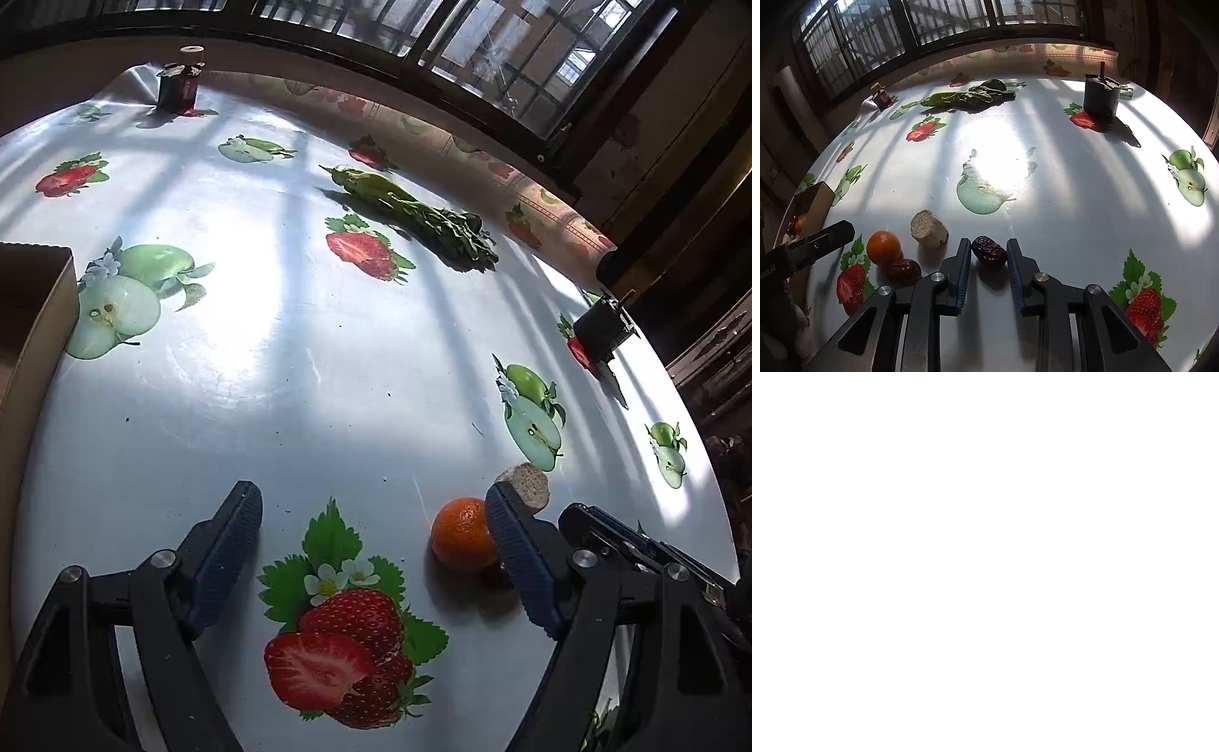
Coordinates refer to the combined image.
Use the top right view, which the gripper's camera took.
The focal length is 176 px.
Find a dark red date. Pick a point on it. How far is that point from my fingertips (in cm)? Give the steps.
Where the fingertips would meet: at (988, 246), depth ≈ 12.9 cm
Dark red date: at (989, 253), depth ≈ 10.6 cm
Ahead = object depth − fingertip depth = 10.6 − 12.9 = -2.3 cm
Right of the fingertips ≈ 0.1 cm
Down from the fingertips ≈ -0.2 cm
Distance = √(ahead² + right² + down²) = √((-2.3)² + 0.1² + (-0.2)²) = 2.3 cm
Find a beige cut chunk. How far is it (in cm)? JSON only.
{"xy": [929, 229], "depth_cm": 12.2}
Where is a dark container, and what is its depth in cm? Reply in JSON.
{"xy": [1101, 95], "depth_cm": 17.2}
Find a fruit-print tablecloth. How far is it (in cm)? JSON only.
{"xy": [1047, 200], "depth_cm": 14.1}
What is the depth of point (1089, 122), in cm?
19.7
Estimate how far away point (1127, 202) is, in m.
0.121
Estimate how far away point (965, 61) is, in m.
0.389
